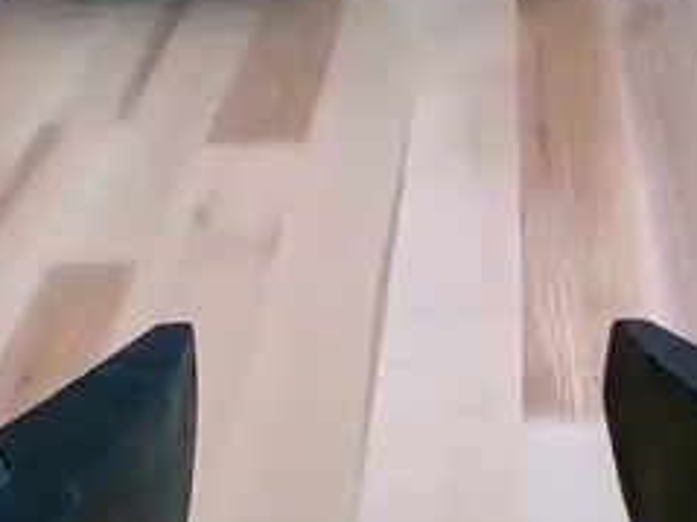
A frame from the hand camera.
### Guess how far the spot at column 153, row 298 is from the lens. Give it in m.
0.334 metres.

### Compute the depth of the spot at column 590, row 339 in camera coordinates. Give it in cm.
29.1 centimetres.

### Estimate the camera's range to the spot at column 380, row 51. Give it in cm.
43.9 centimetres.

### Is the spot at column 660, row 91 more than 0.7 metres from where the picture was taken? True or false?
False.

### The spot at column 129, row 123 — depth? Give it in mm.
426 millimetres.

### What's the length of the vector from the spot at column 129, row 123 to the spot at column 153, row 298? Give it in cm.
12.4 centimetres.

